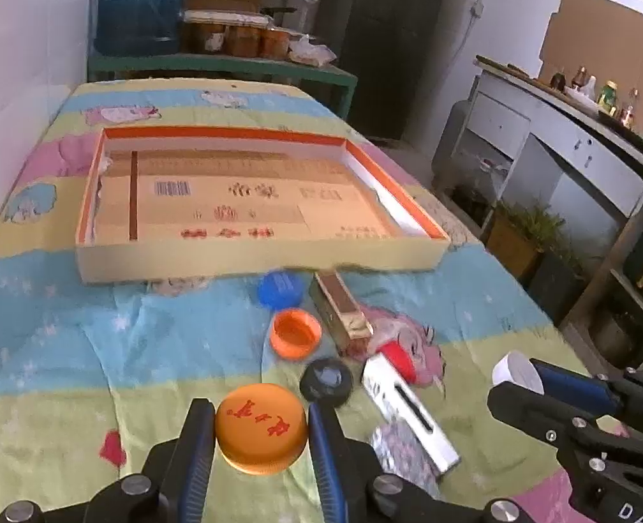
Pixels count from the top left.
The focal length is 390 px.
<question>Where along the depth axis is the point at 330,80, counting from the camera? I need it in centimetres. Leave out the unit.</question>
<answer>114.0</answer>
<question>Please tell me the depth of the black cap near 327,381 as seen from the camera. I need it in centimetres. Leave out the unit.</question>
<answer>20.9</answer>
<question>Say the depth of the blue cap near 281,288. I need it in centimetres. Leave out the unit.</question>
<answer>25.7</answer>
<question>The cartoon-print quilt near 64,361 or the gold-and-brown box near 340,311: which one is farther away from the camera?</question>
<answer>gold-and-brown box</answer>
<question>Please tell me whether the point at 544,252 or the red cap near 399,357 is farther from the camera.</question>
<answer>point at 544,252</answer>
